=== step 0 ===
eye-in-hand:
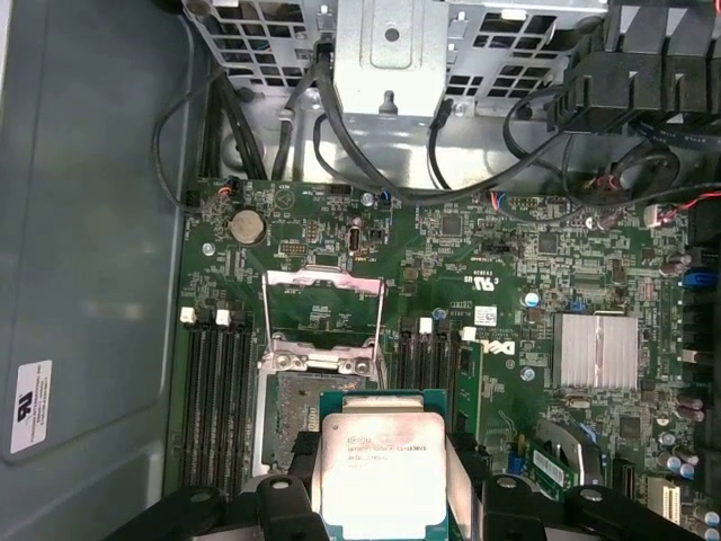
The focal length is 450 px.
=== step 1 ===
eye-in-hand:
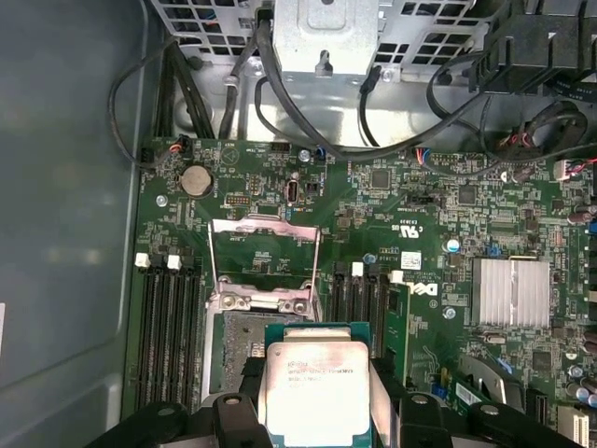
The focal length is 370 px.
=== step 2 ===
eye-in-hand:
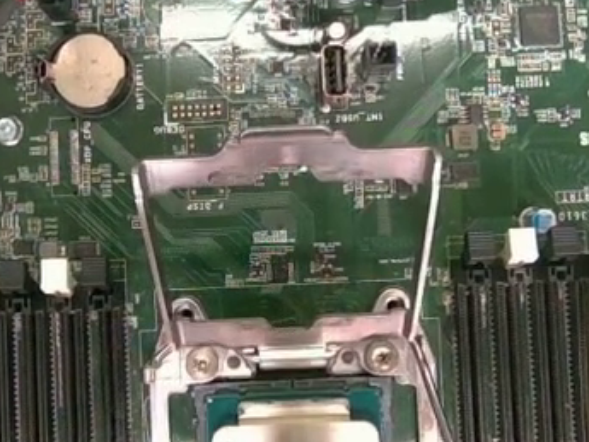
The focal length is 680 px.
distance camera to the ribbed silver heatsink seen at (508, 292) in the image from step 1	231 mm
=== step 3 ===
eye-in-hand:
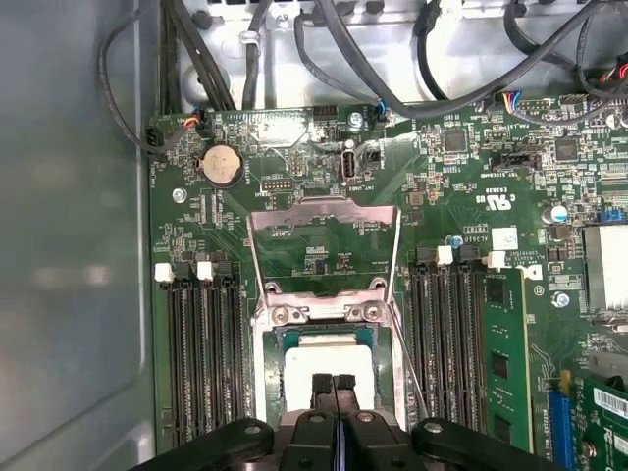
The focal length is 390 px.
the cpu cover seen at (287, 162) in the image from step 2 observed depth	180 mm
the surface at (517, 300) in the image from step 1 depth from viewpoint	230 mm
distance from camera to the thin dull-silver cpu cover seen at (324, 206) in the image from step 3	202 mm
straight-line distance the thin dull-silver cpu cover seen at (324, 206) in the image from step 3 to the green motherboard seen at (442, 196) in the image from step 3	62 mm
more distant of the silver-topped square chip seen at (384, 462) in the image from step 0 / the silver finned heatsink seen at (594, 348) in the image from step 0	The silver finned heatsink
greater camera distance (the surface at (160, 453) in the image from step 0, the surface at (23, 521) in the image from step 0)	The surface at (160, 453) in the image from step 0
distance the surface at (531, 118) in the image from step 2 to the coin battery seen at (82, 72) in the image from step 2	121 mm
